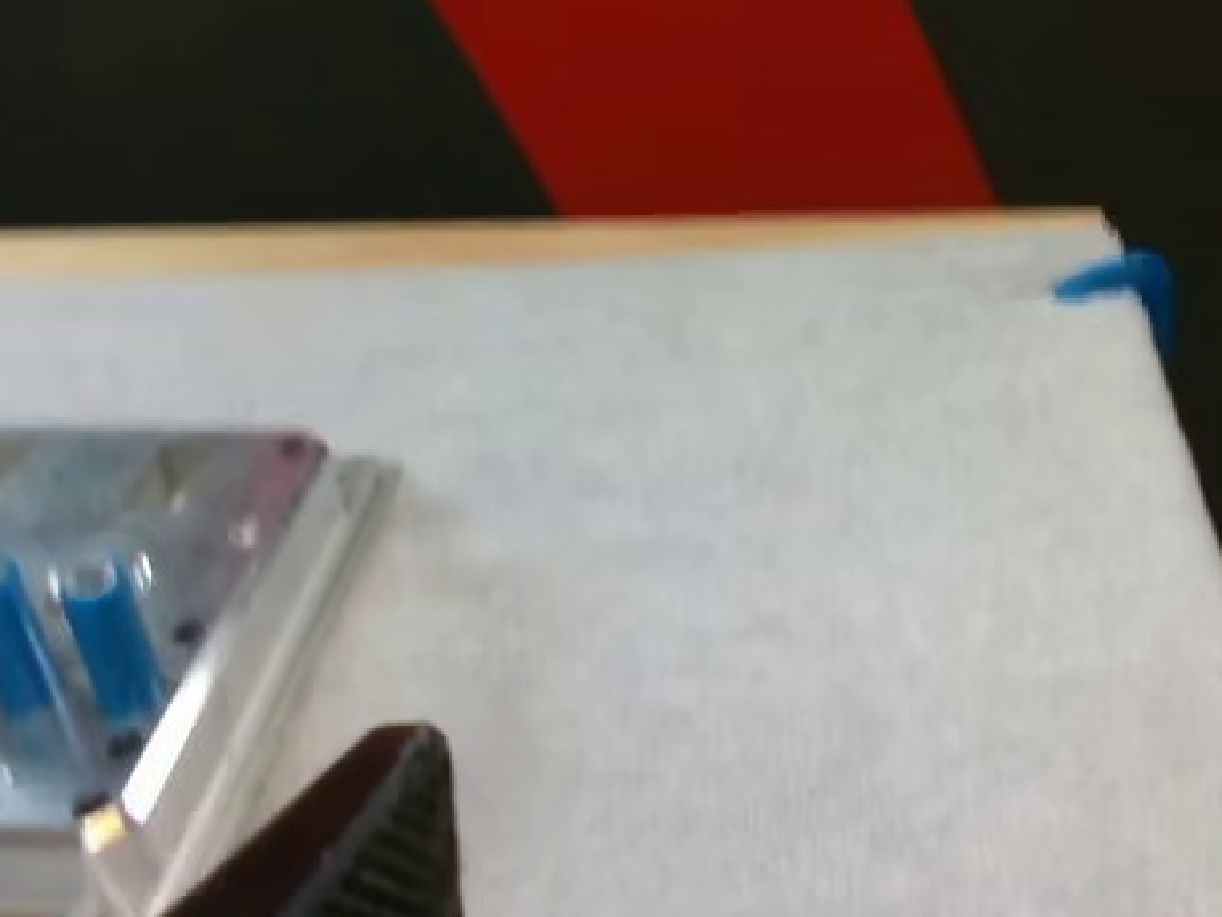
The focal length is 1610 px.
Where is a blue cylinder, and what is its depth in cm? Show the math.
Location: (96, 596)
Edge pixels: (88, 566), (138, 718)
Size in pixels = √((138 − 88)² + (718 − 566)²) = 160 px
Physical size ≈ 4.6 cm
Depth = focal length × physical size ÷ size in pixels = 1610 × 4.6 ÷ 160 = 46.3 cm
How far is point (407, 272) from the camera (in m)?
0.792
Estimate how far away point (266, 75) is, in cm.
112.9
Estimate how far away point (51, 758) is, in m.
0.455
